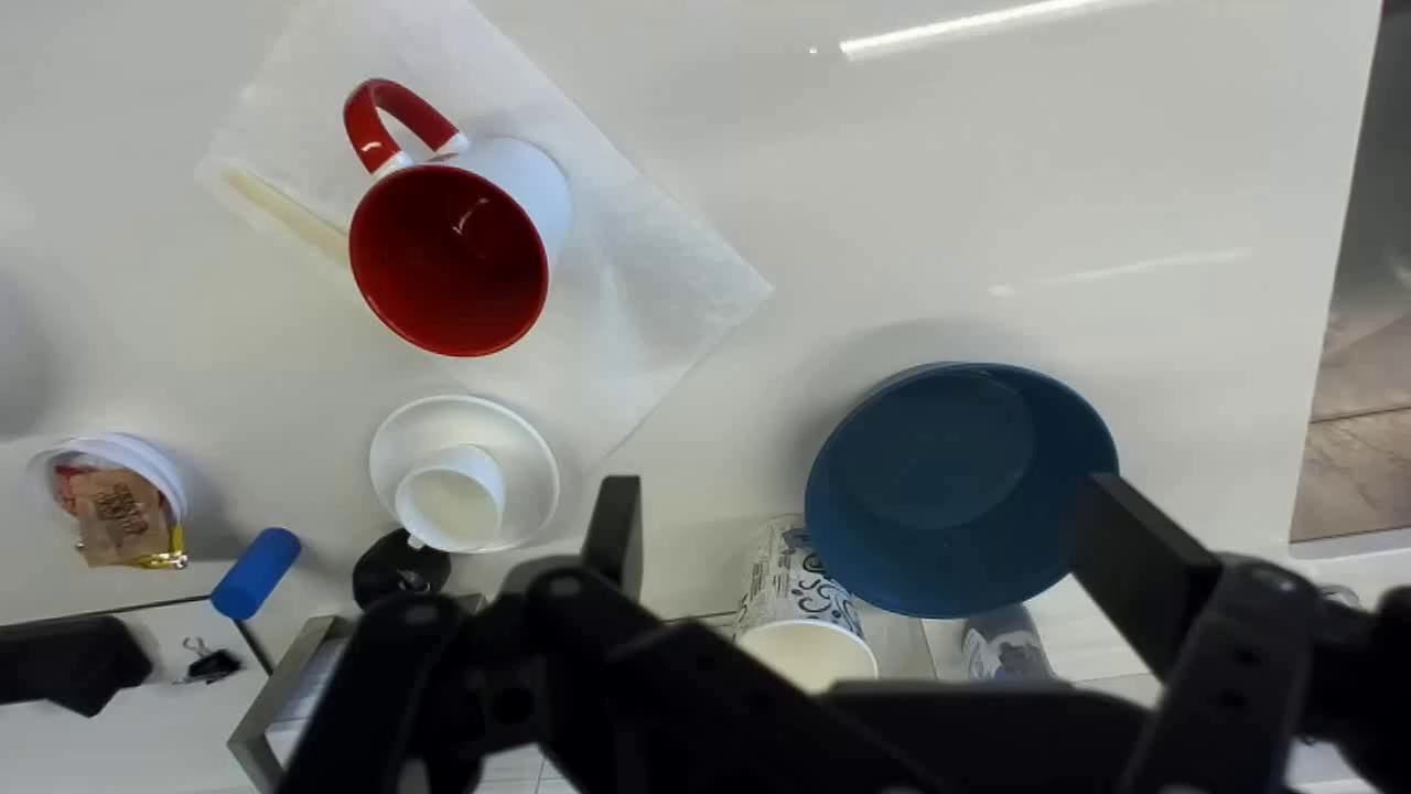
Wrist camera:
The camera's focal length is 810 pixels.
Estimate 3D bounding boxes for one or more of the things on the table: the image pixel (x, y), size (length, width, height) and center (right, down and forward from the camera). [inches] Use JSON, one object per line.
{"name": "white saucer", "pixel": [420, 428], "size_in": [4.7, 3.6, 0.9], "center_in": [-5.9, 1.6, 20.5]}
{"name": "blue cylinder", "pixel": [243, 590], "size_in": [1.2, 1.0, 2.5], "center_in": [-11.7, 4.5, 21.4]}
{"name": "white cup with packets", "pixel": [126, 503], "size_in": [3.8, 3.3, 1.6], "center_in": [-15.3, 2.4, 20.9]}

